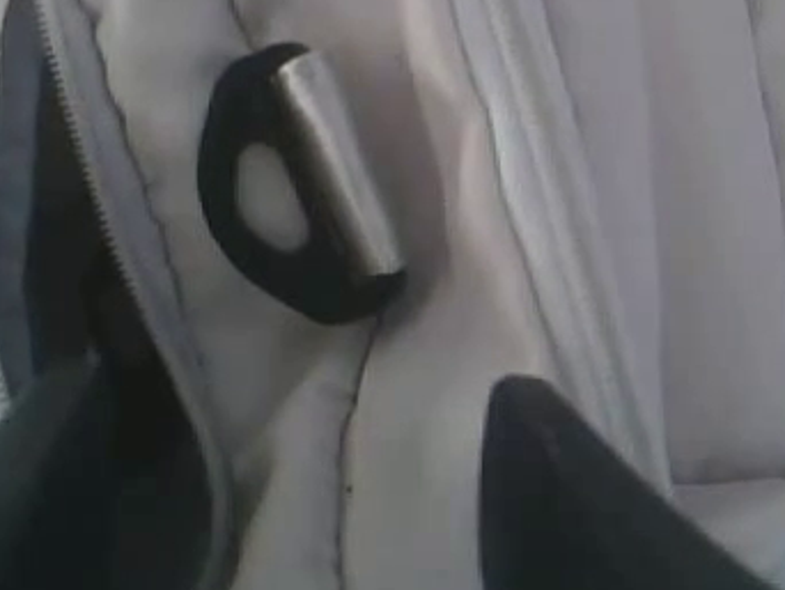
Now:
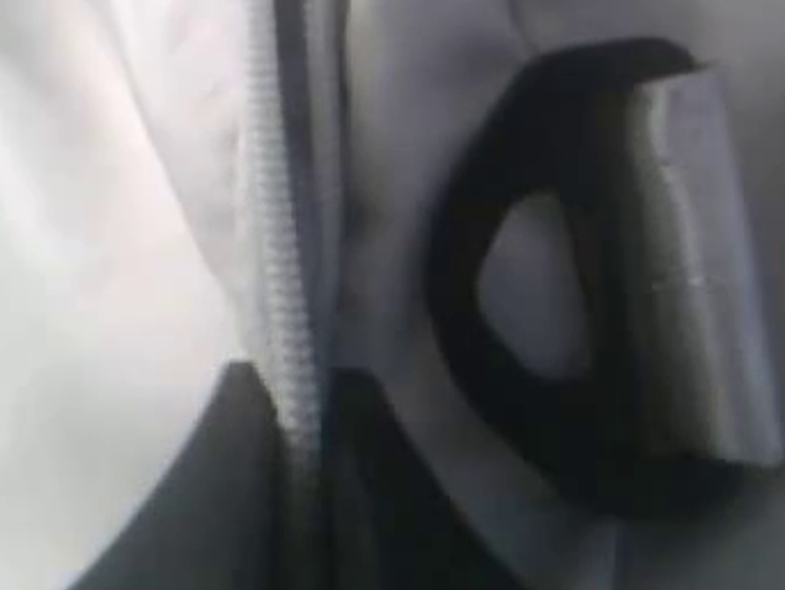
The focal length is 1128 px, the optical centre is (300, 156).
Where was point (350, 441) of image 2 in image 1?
on the gripper
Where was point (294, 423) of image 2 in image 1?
moved
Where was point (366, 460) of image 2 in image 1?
on the gripper
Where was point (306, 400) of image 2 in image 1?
moved
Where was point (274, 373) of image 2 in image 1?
moved
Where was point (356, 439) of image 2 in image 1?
on the gripper
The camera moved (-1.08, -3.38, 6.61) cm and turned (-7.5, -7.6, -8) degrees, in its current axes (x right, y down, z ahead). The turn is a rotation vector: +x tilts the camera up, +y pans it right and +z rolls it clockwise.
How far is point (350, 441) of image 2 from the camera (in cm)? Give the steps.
Match in image 1: it moves with the camera, so can't triangulate
Estimated depth: about 9.9 cm
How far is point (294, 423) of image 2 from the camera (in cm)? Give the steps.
Match in image 1: it moved, so can't triangulate
Estimated depth: about 10.4 cm
